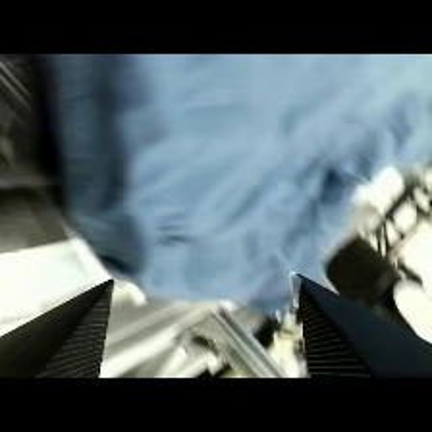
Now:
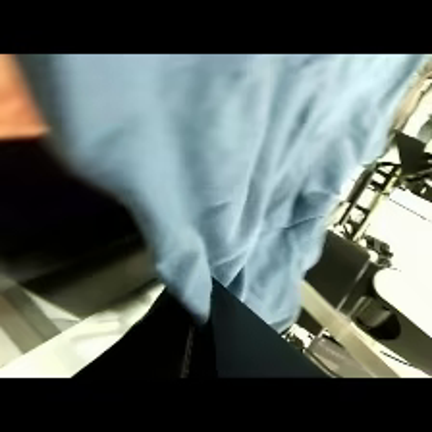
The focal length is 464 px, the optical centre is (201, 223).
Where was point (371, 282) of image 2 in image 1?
[388, 289]
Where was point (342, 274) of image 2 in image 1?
[361, 276]
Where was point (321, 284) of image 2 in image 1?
[338, 281]
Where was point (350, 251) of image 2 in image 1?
[370, 256]
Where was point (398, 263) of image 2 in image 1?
[427, 290]
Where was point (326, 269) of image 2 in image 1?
[347, 267]
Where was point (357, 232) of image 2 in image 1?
[391, 250]
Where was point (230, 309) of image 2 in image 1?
on the gripper
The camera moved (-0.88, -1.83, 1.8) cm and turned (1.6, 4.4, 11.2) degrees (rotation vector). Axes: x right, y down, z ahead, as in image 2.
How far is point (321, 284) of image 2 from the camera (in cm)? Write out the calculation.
In image 1: (338, 281)
Lens distortion: small
With the camera's turn undone = (338, 281) rotated by (-1.6, -4.4, -11.2) degrees = (310, 269)
Shift in y = 269 - 284 = -15 px
Pixels from centre = 269 - 223 = 46 px
Depth = (focal length * move down - pixels from centre * move ahead) / shift = (464 * (-1.83) - 46 * 1.8) / (-15) = (-849.12 - 82.8) / (-15) = -931.92 / (-15) = 62.1 cm
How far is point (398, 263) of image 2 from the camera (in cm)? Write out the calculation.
In image 1: (427, 290)
Lens distortion: small
With the camera's turn undone = (427, 290) rotated by (-1.6, -4.4, -11.2) degrees = (395, 260)
Shift in x = 395 - 398 = -3 px, too small to triangulate
Depth by eye ~ 272.5 cm
